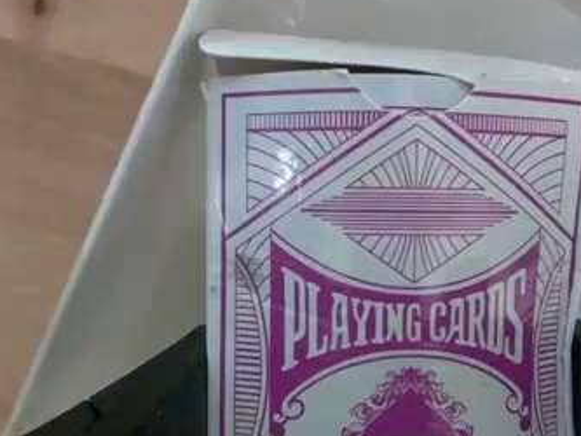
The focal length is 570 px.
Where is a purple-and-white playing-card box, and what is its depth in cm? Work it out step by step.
Position in the image: (400, 210)
Edges: (211, 322), (573, 323)
Apparent size = √((573 − 211)² + (323 − 322)²) = 362 px
Actual size ≈ 5.7 cm
Distance = focal length × actual size / apparent size = 570 × 5.7 / 362 = 9.0 cm
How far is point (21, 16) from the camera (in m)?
0.133
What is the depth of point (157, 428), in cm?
7.1
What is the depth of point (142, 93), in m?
0.139
